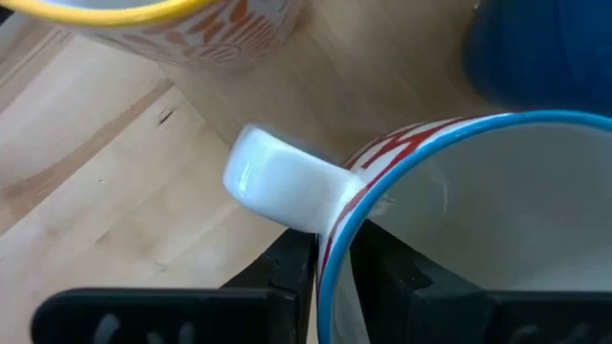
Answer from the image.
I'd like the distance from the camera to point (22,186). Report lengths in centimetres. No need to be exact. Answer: About 21 centimetres.
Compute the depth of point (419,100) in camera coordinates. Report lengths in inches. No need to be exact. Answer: About 6 inches.
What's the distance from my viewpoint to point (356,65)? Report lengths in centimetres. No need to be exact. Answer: About 15 centimetres.
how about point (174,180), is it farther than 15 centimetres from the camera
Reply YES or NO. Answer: YES.
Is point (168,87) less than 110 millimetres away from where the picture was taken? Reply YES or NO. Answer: NO.
